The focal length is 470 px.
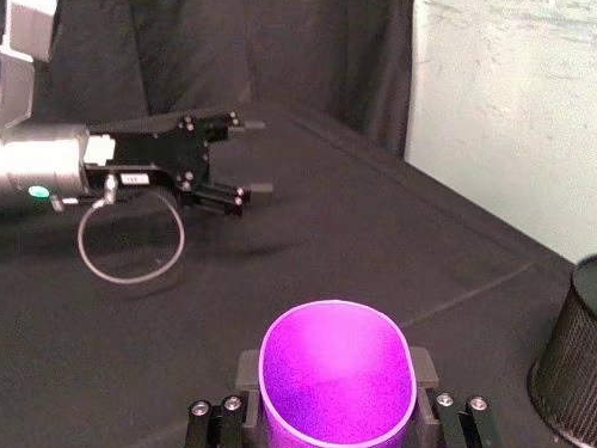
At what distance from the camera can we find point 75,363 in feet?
1.15

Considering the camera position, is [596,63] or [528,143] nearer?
[596,63]

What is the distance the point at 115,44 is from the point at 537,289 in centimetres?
67.7

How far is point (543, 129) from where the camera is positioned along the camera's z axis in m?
0.74

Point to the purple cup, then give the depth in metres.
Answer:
(337, 380), 0.174 metres

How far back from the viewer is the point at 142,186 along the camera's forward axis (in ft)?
1.27

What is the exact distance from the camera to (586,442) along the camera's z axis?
28.9 centimetres

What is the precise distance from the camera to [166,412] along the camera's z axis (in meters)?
0.32

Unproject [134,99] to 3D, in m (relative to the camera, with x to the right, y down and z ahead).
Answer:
(-0.273, -0.207, 0.777)

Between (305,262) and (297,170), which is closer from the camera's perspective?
(305,262)

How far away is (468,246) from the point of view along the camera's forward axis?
0.47m

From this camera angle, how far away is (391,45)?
0.92m

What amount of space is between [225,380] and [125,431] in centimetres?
7.1

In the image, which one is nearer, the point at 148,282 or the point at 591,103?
the point at 148,282

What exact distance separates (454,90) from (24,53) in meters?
0.79

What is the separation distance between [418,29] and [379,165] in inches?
17.99

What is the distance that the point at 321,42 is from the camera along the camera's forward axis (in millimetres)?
862

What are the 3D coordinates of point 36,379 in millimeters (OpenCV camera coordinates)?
(-189, 112, 339)
